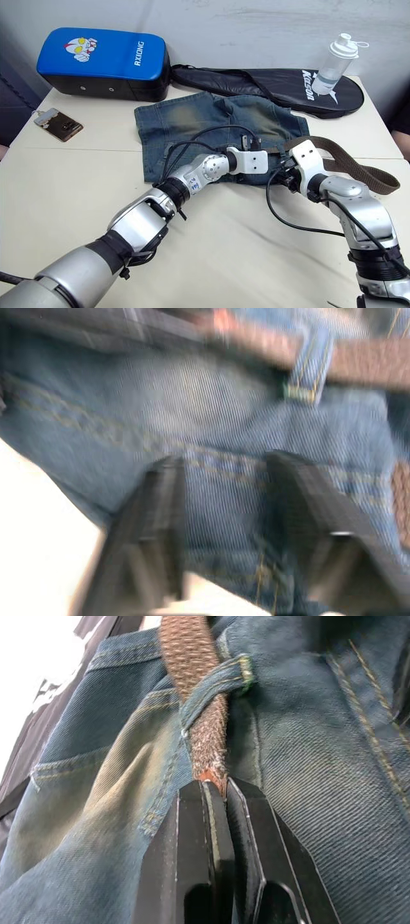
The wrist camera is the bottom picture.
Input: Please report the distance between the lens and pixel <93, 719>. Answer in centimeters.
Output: 15.9 cm.
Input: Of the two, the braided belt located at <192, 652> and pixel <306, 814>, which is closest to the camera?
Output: Pixel <306, 814>.
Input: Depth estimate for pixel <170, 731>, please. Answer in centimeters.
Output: 13.2 cm.
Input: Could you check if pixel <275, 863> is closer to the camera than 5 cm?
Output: No.
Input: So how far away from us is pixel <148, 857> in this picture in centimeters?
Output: 6.5 cm.
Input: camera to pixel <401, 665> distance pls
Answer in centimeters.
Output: 9.0 cm.
